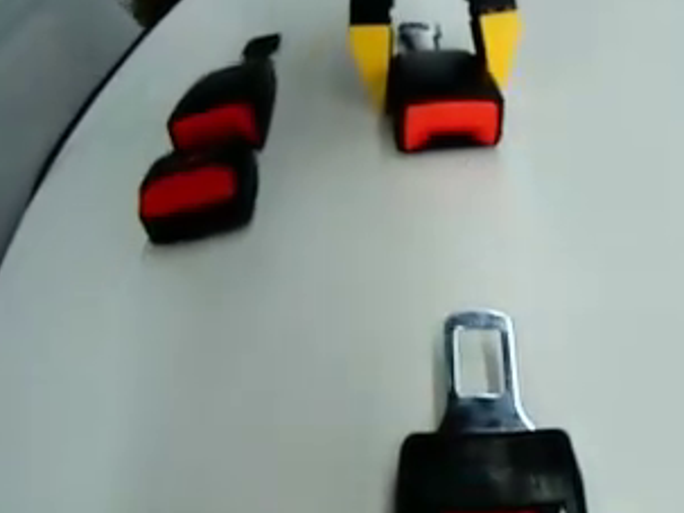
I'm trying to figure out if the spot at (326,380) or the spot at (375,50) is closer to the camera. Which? The spot at (326,380)
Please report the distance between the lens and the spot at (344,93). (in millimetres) 273 millimeters
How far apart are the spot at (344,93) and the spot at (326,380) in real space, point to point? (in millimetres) 179 millimeters
